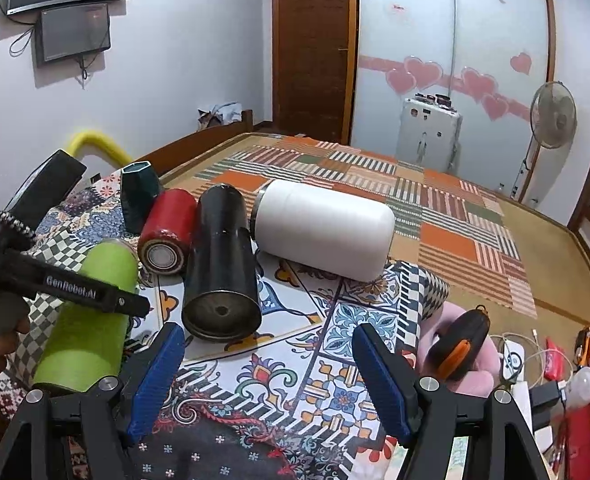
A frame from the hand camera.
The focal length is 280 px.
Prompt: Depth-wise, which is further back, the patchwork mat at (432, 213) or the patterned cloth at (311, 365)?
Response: The patchwork mat.

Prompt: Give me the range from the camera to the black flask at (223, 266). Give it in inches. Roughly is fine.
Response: 8 inches.

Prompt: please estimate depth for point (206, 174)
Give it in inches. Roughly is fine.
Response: 37 inches.

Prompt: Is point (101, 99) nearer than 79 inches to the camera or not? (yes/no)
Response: Yes.

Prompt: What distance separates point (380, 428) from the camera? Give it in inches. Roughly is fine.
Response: 6 inches.

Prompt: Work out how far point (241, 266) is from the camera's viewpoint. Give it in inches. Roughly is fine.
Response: 8 inches.

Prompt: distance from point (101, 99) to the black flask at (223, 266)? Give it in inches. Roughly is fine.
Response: 58 inches.

